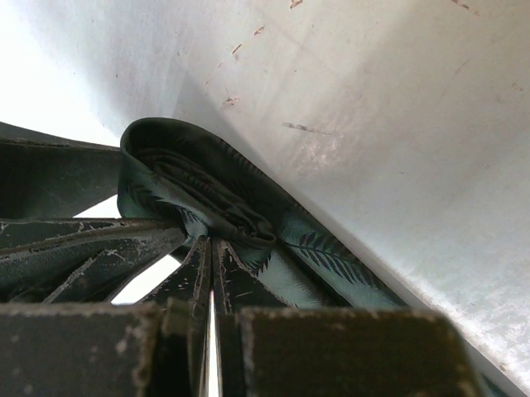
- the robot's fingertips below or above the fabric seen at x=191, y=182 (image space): below
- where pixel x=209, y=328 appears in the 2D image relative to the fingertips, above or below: below
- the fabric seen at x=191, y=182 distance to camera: 5.7 inches
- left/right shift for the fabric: left: 0.3 inches
